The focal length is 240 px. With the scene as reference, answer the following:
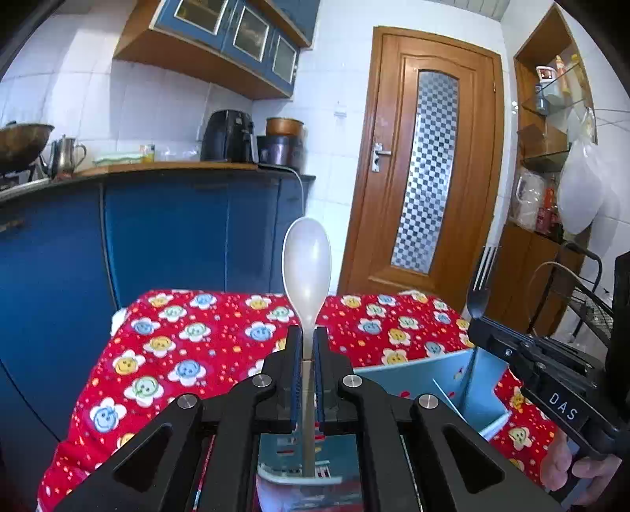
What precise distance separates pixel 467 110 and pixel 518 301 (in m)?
1.09

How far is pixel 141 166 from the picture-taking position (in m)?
0.42

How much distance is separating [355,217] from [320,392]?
56.34 inches

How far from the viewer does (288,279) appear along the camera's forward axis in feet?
0.45

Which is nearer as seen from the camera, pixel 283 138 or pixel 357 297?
pixel 357 297

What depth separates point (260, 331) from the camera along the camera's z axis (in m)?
0.31

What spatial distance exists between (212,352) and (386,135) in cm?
141.6

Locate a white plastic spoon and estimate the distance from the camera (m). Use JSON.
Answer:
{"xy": [307, 268], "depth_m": 0.142}

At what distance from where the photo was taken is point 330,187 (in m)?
1.43

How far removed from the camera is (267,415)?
66 mm

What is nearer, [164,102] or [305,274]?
[305,274]

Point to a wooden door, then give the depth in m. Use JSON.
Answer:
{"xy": [429, 158], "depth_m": 1.175}

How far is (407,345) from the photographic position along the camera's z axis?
0.31m

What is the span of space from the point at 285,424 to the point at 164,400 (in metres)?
0.19

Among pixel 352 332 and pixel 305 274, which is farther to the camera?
pixel 352 332

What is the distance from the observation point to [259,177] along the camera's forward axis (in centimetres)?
93.8

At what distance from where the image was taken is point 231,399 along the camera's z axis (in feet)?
0.22

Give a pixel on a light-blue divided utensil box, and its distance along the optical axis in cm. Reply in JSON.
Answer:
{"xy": [417, 378], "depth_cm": 14.0}

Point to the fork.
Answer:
[480,284]

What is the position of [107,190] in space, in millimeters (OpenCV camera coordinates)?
(-439, -172, 370)

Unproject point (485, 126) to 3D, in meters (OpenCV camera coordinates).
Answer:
(1.031, -0.844, 0.959)
